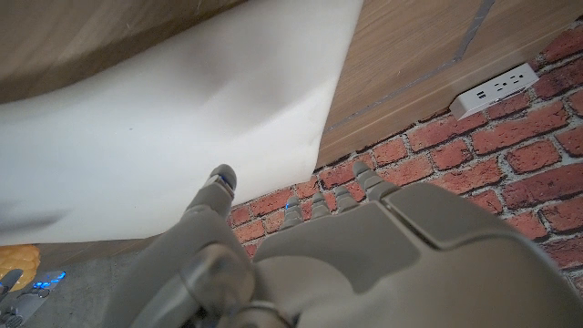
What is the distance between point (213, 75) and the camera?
185 mm

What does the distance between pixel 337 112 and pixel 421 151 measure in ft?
1.222

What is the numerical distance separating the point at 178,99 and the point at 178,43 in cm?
5.6

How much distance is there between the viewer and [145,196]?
388 millimetres

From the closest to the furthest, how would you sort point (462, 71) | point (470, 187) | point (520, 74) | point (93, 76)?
point (93, 76), point (462, 71), point (520, 74), point (470, 187)

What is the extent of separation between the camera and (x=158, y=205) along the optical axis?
45.9cm

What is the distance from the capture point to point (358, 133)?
509 millimetres

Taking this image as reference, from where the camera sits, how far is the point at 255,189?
23.70 inches

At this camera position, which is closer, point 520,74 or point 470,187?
point 520,74

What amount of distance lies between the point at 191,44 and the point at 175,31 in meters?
0.018

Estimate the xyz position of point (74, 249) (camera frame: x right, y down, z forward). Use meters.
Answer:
(-0.619, 0.213, 0.590)

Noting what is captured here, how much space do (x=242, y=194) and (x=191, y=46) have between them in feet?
1.574

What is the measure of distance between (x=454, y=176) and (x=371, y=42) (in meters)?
0.500

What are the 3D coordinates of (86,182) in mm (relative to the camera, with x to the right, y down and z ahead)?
(-275, 17, 278)

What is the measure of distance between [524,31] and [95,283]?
53.52 inches

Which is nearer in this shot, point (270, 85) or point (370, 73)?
point (270, 85)

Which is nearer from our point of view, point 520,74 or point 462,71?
point 462,71

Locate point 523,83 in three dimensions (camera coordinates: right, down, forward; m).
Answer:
(0.521, -0.174, 0.448)

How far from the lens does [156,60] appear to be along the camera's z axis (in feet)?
0.495

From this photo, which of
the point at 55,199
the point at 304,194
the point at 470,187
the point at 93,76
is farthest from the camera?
the point at 304,194

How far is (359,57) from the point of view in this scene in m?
0.255

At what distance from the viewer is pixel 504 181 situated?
1.673 feet

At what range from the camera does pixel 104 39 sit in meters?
0.144
